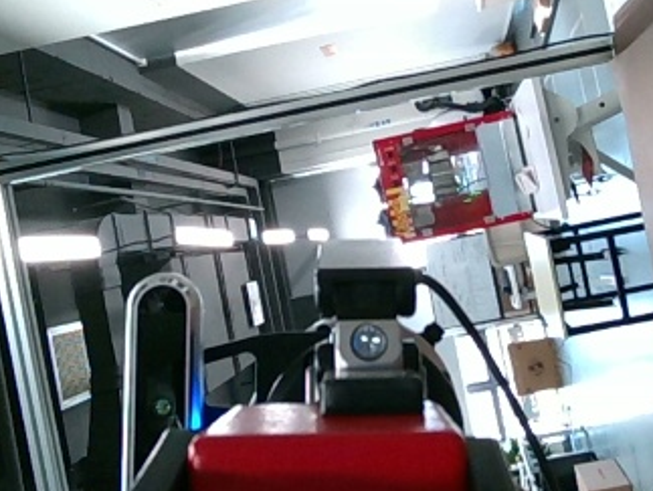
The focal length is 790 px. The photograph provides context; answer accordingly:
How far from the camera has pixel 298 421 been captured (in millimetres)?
159

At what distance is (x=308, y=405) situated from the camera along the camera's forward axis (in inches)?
7.04

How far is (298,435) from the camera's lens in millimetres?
147

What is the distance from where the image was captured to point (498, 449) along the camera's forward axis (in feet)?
0.484

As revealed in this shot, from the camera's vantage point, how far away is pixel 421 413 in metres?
0.169

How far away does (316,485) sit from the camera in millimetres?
144

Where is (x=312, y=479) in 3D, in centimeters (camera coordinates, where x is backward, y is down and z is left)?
(-14.4, 4.2, 0.2)

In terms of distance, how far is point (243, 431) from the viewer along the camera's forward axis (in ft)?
0.492

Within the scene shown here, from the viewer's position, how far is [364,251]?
0.721 feet

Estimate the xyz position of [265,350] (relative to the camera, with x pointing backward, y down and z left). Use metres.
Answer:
(-0.332, 0.043, 0.025)

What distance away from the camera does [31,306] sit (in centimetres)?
153.8
